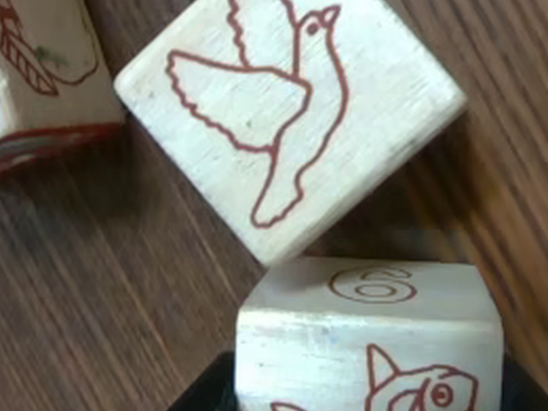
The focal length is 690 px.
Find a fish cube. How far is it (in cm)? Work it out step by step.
Pixel: (369, 336)
Edge pixels: (236, 386), (499, 390)
Span in pixels = sqrt((499 - 236)^2 + (390 - 386)^2) = 263 px
Actual span ≈ 2.9 cm
Distance from the camera = focal length * actual span / span in pixels = 690 * 2.9 / 263 = 7.6 cm
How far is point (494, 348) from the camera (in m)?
0.075
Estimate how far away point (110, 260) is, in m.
0.110
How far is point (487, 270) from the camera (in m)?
0.104
